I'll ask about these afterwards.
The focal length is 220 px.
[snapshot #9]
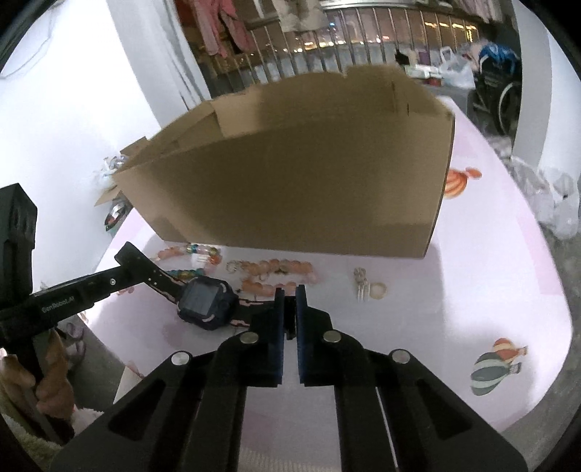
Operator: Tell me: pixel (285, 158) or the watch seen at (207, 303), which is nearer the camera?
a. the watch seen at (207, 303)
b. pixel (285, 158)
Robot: b. pixel (285, 158)
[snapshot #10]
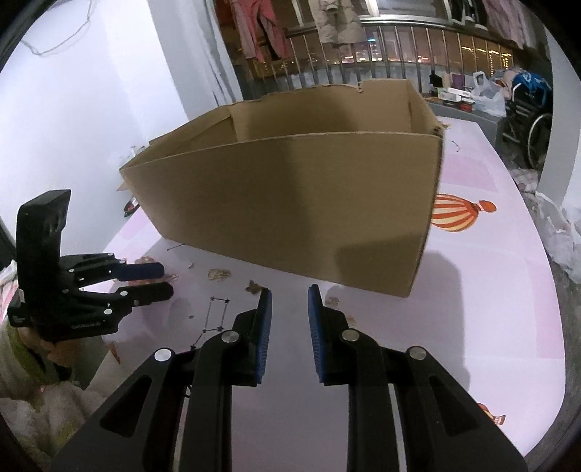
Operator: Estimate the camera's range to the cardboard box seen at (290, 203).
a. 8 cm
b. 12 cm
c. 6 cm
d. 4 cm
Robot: b. 12 cm
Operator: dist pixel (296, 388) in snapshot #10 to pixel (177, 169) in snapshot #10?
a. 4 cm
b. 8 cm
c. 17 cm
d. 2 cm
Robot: c. 17 cm
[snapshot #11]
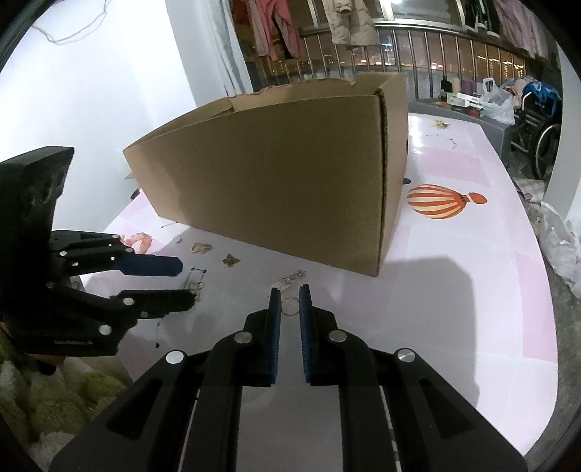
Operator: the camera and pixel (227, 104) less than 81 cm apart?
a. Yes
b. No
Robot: a. Yes
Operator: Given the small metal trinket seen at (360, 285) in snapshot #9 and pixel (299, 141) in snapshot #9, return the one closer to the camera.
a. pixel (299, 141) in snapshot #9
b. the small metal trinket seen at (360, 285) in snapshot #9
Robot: a. pixel (299, 141) in snapshot #9
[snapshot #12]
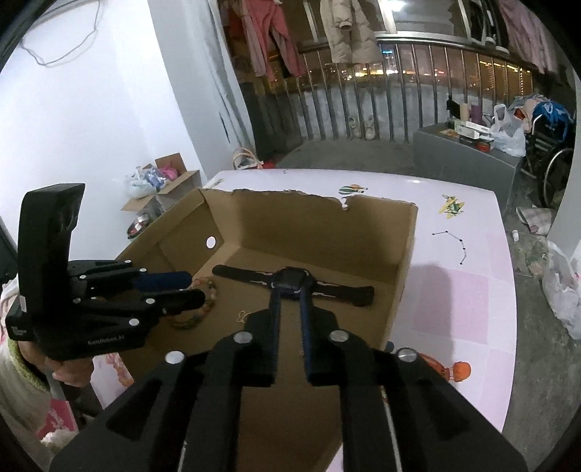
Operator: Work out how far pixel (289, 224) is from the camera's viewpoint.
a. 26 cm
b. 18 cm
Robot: a. 26 cm
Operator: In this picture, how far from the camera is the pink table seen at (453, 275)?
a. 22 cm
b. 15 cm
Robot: a. 22 cm
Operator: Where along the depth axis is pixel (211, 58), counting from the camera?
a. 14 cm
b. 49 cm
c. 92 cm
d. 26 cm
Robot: c. 92 cm
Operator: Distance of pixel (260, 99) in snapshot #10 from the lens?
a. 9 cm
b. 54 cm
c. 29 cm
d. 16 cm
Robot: c. 29 cm
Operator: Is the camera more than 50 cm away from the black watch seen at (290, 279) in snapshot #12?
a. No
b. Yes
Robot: a. No
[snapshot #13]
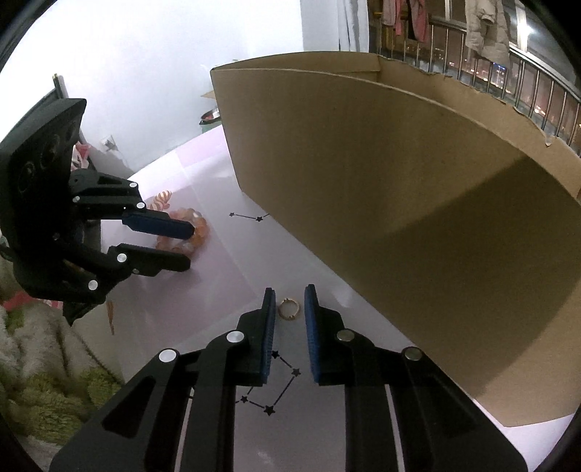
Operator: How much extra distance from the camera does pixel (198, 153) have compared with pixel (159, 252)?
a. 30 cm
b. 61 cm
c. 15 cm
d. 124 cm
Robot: c. 15 cm
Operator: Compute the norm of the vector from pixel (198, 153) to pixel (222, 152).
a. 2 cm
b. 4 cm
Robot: b. 4 cm
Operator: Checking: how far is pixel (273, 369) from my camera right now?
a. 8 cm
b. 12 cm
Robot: b. 12 cm
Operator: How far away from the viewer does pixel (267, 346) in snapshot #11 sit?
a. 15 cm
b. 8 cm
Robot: b. 8 cm
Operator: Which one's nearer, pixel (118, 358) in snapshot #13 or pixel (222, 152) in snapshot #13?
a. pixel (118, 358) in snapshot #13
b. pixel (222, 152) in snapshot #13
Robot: a. pixel (118, 358) in snapshot #13
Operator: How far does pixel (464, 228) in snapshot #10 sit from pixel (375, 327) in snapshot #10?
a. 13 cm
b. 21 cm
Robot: a. 13 cm
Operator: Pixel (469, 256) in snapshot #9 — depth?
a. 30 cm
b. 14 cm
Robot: b. 14 cm
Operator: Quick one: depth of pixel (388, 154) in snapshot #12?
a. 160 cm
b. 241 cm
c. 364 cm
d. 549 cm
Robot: a. 160 cm
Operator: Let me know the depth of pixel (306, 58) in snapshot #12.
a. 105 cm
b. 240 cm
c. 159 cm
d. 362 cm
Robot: c. 159 cm
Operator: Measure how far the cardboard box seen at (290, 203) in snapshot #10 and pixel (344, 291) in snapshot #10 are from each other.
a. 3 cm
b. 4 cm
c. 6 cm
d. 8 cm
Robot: d. 8 cm
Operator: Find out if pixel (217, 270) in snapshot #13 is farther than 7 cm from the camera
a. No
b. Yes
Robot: b. Yes
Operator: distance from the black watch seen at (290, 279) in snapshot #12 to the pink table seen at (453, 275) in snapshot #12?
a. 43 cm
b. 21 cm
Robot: b. 21 cm
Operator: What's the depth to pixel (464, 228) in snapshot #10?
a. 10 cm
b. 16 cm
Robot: b. 16 cm
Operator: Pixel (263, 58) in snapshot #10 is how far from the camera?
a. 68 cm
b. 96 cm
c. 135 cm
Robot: c. 135 cm
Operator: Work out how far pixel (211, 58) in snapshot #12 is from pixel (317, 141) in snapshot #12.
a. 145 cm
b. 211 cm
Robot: a. 145 cm
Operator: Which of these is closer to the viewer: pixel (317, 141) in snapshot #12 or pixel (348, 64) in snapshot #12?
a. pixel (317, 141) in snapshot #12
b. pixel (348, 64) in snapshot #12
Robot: b. pixel (348, 64) in snapshot #12
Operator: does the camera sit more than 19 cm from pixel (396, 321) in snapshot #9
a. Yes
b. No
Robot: b. No
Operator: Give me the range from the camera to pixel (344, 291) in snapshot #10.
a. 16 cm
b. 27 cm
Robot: a. 16 cm
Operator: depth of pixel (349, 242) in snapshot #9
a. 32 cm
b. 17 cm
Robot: b. 17 cm
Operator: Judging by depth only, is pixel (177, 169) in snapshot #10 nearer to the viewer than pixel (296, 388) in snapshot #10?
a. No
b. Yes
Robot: a. No
